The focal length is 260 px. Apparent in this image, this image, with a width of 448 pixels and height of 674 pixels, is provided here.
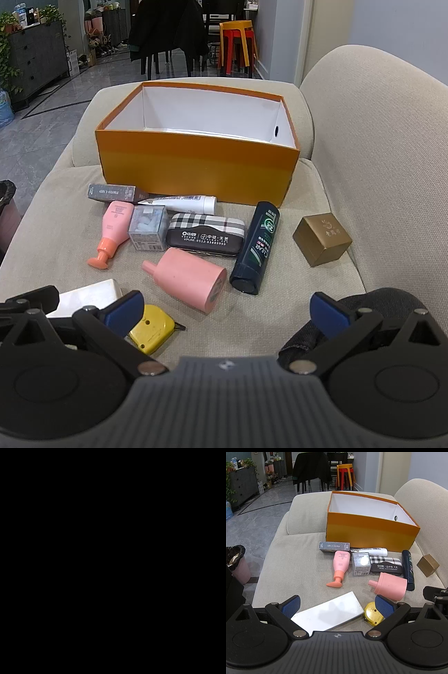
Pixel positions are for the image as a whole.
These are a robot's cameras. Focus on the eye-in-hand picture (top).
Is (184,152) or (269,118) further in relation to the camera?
(269,118)

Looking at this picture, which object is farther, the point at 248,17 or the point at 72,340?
the point at 248,17

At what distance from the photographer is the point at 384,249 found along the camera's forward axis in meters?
0.330

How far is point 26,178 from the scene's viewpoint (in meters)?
1.158

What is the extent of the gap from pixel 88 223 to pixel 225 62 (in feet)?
7.643

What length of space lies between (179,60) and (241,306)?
355.4 cm

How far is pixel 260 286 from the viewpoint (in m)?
0.323

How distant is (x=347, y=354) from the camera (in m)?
0.060

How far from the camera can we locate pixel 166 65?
2693 mm

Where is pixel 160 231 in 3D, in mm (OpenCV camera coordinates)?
(-86, 9, 339)

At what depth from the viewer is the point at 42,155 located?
4.329 feet

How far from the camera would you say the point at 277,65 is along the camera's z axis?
1672mm

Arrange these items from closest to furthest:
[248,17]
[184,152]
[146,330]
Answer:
[146,330] → [184,152] → [248,17]

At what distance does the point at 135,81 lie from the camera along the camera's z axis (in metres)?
2.235

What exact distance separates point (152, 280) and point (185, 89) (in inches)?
15.23

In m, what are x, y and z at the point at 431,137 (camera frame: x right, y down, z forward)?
(0.291, -0.127, 0.257)

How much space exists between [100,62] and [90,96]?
221.7cm
